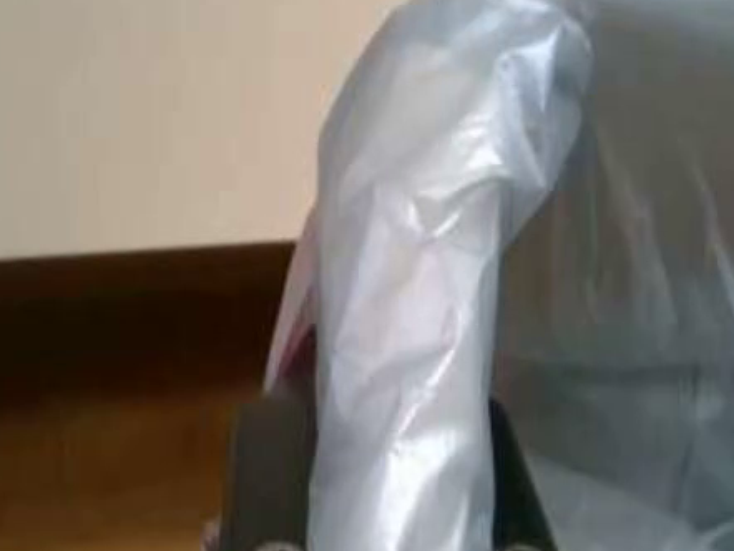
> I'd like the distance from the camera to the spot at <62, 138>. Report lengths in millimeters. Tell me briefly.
The spot at <62, 138> is at a depth of 280 millimeters.
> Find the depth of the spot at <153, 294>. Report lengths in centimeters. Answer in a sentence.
From where the picture was taken, the spot at <153, 294> is about 65.7 centimeters away.
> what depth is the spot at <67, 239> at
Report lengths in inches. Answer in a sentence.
Looking through the camera, the spot at <67, 239> is about 11.7 inches away.
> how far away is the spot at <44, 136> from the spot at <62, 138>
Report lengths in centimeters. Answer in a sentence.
The direct distance between the spot at <62, 138> and the spot at <44, 136> works out to 0.6 centimeters.
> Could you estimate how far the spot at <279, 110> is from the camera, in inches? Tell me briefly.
The spot at <279, 110> sits 12.0 inches from the camera.
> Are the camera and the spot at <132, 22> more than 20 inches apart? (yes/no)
no
